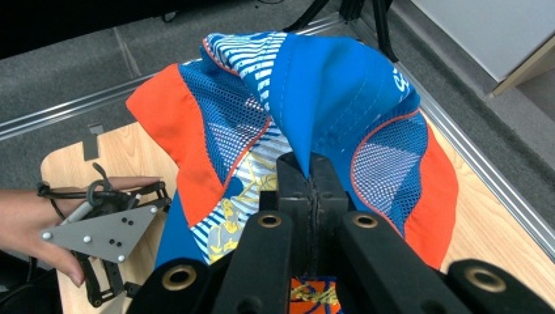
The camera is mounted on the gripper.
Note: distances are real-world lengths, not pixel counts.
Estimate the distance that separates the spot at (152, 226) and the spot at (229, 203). 30.9 centimeters
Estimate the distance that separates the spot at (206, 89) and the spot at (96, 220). 19.0 centimeters
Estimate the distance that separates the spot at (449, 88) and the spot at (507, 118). 27.2 centimeters
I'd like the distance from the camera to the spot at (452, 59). 138.8 centimeters
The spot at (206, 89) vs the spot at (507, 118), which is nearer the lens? the spot at (206, 89)
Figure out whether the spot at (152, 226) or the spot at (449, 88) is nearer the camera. the spot at (152, 226)
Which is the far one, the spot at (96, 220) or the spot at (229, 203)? the spot at (96, 220)
